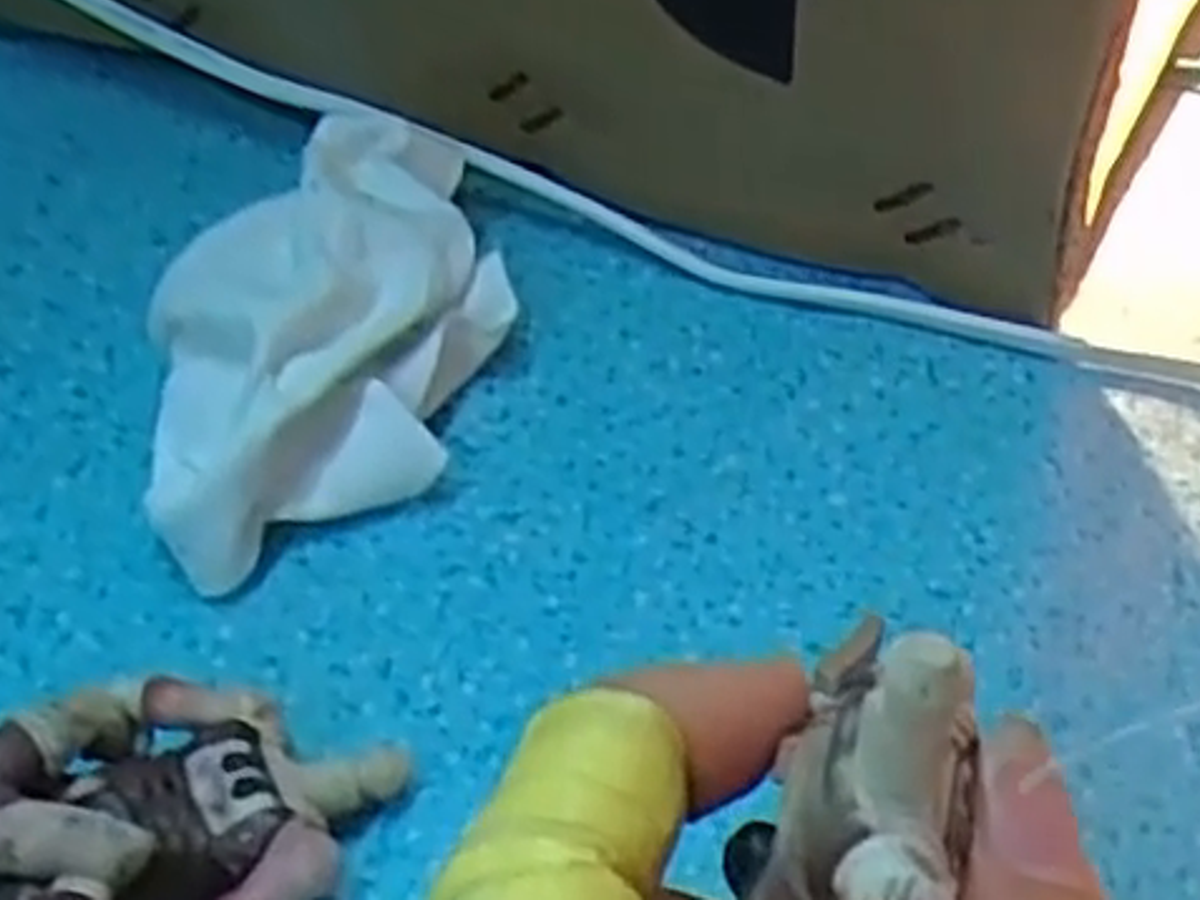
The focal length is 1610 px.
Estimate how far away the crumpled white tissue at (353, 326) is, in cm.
26.8
